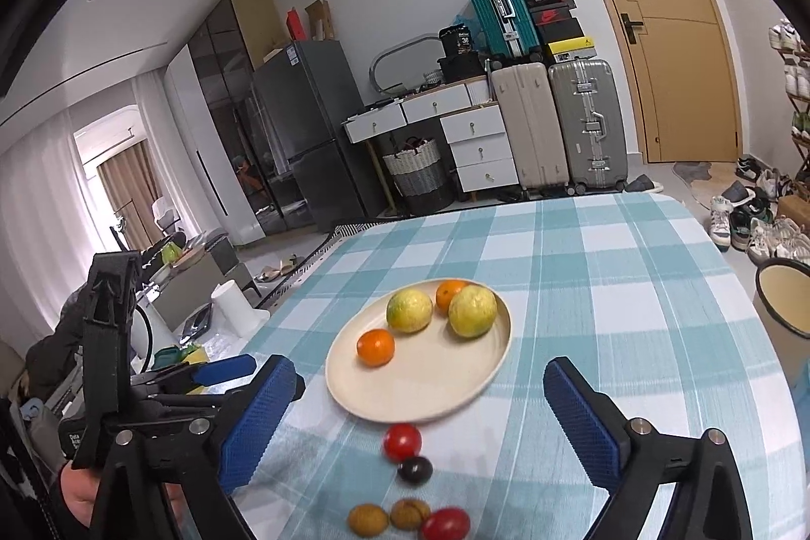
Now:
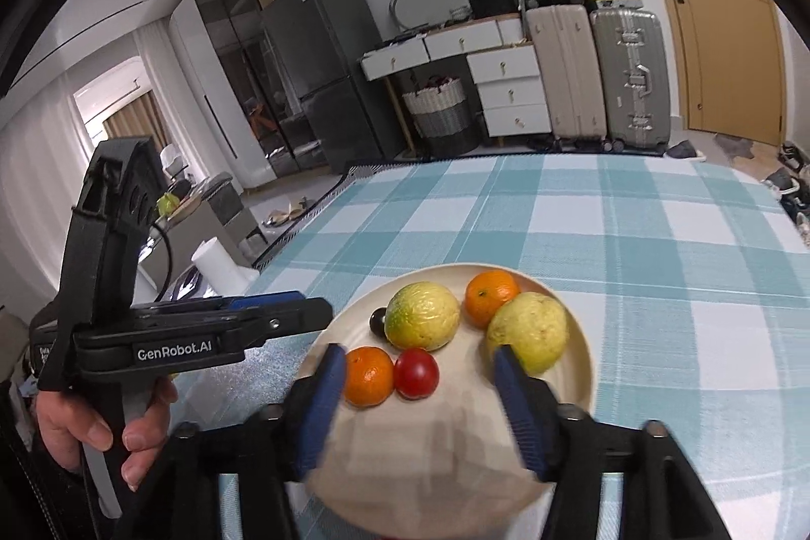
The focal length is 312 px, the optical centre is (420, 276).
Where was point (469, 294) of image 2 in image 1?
[438, 294]
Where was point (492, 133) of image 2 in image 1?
[465, 189]
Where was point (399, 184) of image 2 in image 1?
[387, 235]
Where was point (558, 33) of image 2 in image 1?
[520, 91]
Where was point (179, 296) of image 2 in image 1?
[190, 334]
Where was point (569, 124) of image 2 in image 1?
[534, 175]
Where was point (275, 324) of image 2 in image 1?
moved
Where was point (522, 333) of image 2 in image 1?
[466, 303]
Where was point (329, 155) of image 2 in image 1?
[315, 214]
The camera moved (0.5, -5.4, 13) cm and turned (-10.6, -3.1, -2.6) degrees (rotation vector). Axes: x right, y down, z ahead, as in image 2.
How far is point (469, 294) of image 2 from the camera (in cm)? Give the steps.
Same point in image 1: (438, 294)
Lens distortion: small
Corrected for the turn = (438, 294) rotated by (10.6, 3.1, 2.6) degrees = (456, 237)
Parallax in y = 237 - 294 = -57 px
Pixels from centre = 237 - 276 = -39 px
Depth = (focal length * move down - pixels from centre * move ahead) / parallax = (312 * (-5.4) - (-39) * 13) / (-57) = (-1684.8 - (-507)) / (-57) = -1177.8 / (-57) = 20.7 cm
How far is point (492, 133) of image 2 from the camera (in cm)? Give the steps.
Same point in image 1: (465, 189)
Lens distortion: too large to triangulate
Depth: about 152.9 cm
